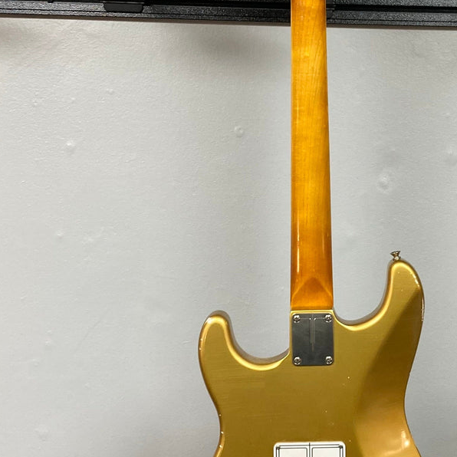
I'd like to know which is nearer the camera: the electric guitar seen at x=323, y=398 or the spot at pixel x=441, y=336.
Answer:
electric guitar seen at x=323, y=398
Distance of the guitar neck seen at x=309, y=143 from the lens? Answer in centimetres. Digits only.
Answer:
131.3
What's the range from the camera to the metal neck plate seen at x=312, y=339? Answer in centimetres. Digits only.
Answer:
129.5
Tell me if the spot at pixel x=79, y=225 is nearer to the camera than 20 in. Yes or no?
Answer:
No
